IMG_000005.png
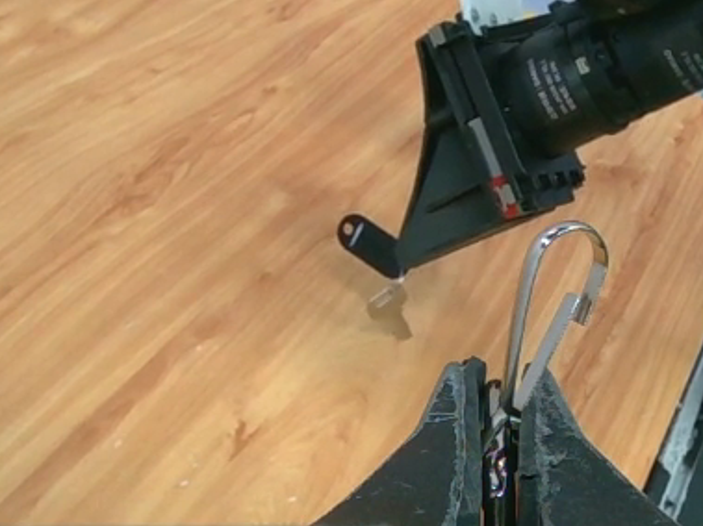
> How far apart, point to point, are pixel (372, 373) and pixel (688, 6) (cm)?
My estimate is 26.7 cm.
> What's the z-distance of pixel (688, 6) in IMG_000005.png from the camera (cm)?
30.6 cm from the camera.
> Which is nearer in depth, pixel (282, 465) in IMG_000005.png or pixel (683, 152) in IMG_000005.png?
Pixel (282, 465) in IMG_000005.png sits closer.
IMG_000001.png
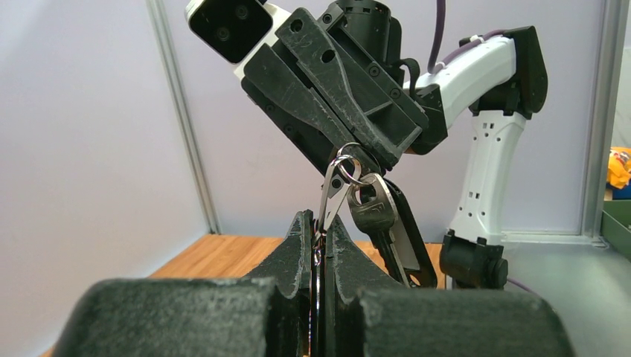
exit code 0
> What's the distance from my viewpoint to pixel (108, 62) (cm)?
Somewhere near 75.8 cm.
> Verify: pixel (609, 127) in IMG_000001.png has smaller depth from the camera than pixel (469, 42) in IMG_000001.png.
No
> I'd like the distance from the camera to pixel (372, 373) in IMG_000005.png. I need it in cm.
Looks like 47.3 cm.
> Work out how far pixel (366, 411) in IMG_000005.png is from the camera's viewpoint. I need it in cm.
Looks like 45.7 cm.
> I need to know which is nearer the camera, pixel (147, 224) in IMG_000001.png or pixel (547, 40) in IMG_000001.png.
Pixel (547, 40) in IMG_000001.png is nearer.
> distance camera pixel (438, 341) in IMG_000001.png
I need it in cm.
Depth: 3.1 cm.
